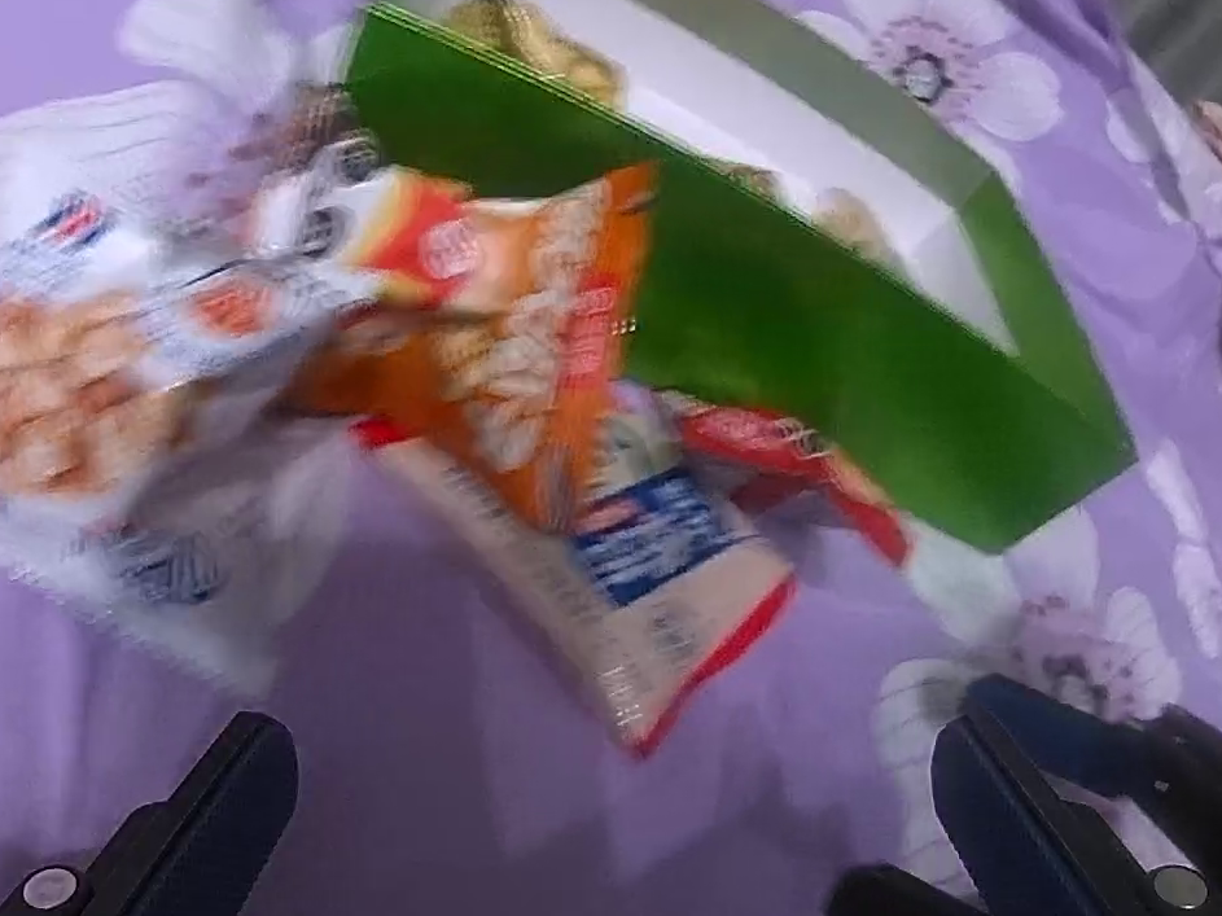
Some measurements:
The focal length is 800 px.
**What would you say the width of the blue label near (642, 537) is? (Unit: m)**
roughly 0.024 m

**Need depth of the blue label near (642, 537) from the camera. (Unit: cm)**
roughly 18.2 cm

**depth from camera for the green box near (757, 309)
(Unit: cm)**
roughly 20.3 cm

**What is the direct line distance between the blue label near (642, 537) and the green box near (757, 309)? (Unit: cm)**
roughly 6.9 cm

